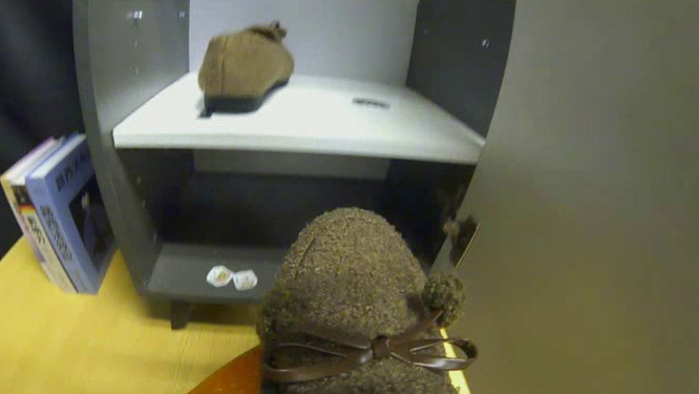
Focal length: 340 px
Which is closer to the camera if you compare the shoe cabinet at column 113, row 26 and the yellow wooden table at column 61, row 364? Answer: The shoe cabinet
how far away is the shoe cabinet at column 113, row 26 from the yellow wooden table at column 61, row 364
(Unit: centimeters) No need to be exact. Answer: ~46 centimeters
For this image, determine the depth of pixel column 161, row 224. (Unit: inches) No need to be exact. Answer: ~15 inches
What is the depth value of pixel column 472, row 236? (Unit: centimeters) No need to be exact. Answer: ~34 centimeters
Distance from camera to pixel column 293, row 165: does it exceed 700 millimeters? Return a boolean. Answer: False
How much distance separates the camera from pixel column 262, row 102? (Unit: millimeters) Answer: ~307 millimeters
